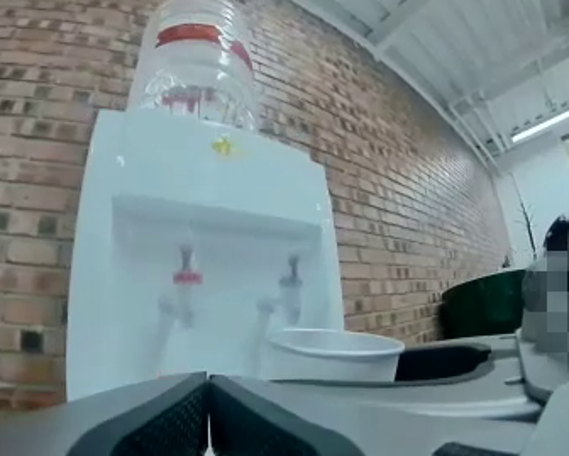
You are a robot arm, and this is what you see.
Question: Work out how far pixel (314, 39) is from the camera's viewpoint. Use cm.
Answer: Its depth is about 132.2 cm.

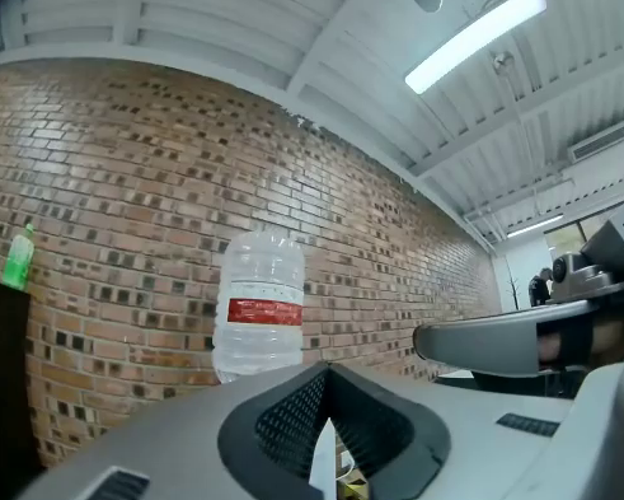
Question: Work out how far pixel (341, 312) is from the camera's viewpoint. Use cm.
Answer: Its depth is about 89.9 cm.

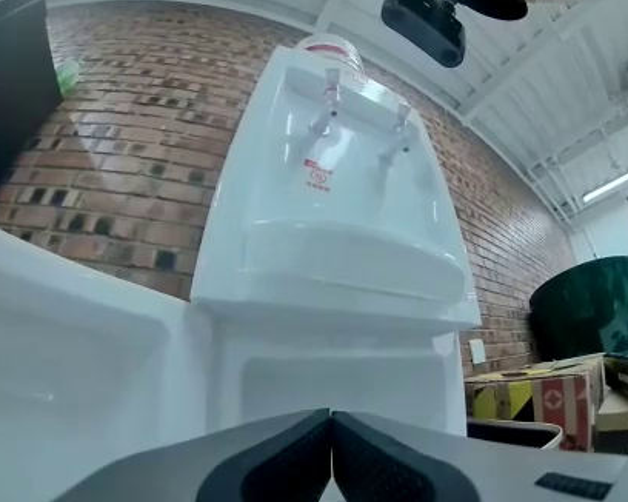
Question: Work out how far pixel (322, 293) is from the camera's viewpoint. Use cm.
Answer: Its depth is about 15.7 cm.

